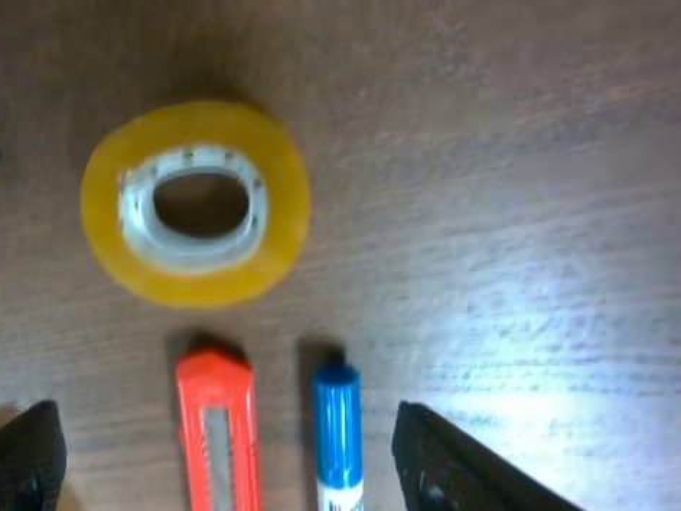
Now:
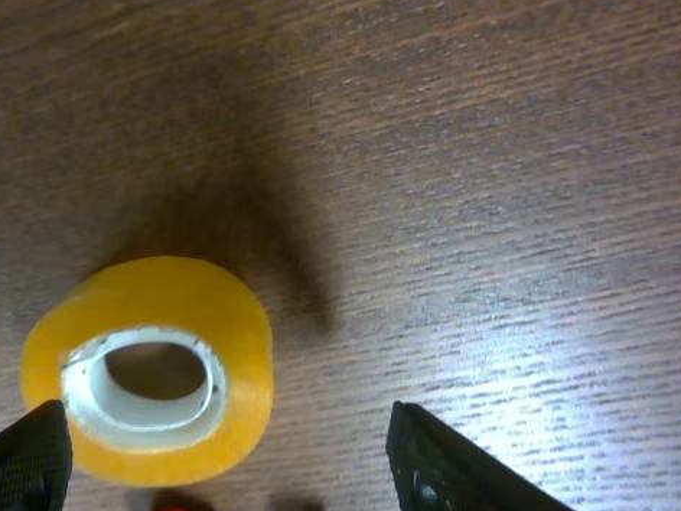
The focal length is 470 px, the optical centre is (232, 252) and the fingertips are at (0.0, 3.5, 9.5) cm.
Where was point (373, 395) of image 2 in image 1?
[396, 240]
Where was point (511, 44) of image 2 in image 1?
out of view
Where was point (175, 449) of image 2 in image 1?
[218, 270]
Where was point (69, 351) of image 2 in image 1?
[127, 171]
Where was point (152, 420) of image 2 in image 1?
[196, 248]
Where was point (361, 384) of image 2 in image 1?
[385, 229]
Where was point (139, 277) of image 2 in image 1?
[190, 108]
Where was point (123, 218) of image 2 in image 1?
[173, 63]
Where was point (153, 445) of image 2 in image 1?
[197, 267]
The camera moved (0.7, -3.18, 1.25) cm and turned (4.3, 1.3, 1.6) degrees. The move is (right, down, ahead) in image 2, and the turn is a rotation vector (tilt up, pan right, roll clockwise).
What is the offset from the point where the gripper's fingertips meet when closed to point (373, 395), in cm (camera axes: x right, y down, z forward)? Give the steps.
Match in image 1: (396, 240)
Lens distortion: small
Corrected for the turn = (396, 240) rotated by (-4.3, -1.3, -1.6) degrees = (384, 271)
Parallax in y = 271 - 395 = -124 px
Pixels from centre = 271 - 252 = 19 px
Depth = (focal length × move down - pixels from centre × move ahead) / parallax = (470 × (-3.18) - 19 × 1.25) / (-124) = (-1494.6 - 23.75) / (-124) = -1518.35 / (-124) = 12.2 cm
Right of the camera = (x - centre x) × depth / focal length = (373 - 232) × 12.2 / 470 = 3.7 cm
Down from the camera = (y - centre y) × depth / focal length = (395 - 252) × 12.2 / 470 = 3.7 cm
Offset = (right, down, depth) - fingertips = (3.7, 3.7, 12.2) - (0.0, 3.5, 9.5) = (3.7, 0.2, 2.7) cm
If I closed now, would that point be between the fingertips? no
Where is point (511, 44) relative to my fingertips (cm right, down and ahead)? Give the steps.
Match in image 1: out of view, so can't triangulate
Depth by eye ≈ 9.8 cm
Right of the camera = (x - centre x) × depth / focal length = (511 - 232) × 9.8 / 470 = 5.8 cm
Down from the camera = (y - centre y) × depth / focal length = (44 - 252) × 9.8 / 470 = -4.3 cm
Offset = (right, down, depth) - fingertips = (5.8, -4.3, 9.8) - (0.0, 3.5, 9.5) = (5.8, -7.8, 0.3) cm
If I closed now, would that point be between the fingertips? no
